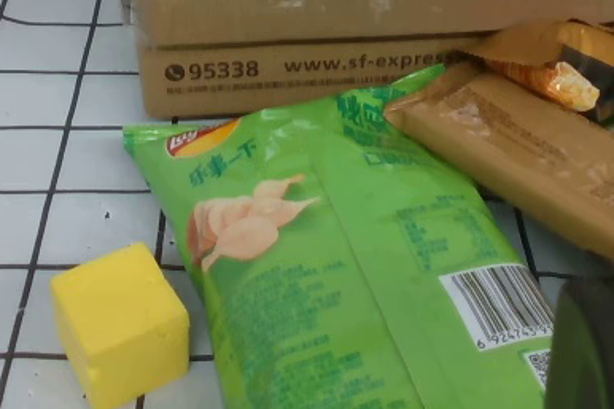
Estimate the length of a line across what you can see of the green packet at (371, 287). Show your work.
Real span ≈ 10.4 cm
Opposite edges: (213, 343), (506, 240)
Span in the image = √((506 − 213)² + (343 − 240)²) = 311 px
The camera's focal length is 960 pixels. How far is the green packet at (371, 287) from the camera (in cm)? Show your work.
Distance = focal length × real span ÷ span in the image = 960 × 10.4 ÷ 311 = 32.1 cm
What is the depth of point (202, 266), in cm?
33.5
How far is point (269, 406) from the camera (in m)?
0.28
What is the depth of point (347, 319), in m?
0.30
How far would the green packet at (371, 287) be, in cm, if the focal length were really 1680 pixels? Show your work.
Distance = focal length × real span ÷ span in the image = 1680 × 10.4 ÷ 311 = 56.2 cm
